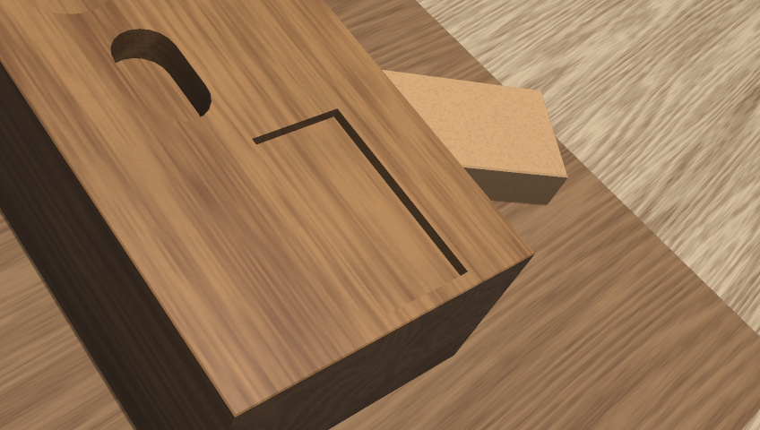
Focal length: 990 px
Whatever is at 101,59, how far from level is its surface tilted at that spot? ~0°
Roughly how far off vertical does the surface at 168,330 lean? ~0°
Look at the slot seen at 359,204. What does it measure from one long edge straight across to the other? ~1.5 inches
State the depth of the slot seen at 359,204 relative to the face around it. ~0.2 inches
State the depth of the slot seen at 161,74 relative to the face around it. ~0.6 inches
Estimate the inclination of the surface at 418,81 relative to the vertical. ~90°
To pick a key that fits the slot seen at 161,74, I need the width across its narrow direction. ~1.0 inches
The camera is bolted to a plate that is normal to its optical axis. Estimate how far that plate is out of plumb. ~49°
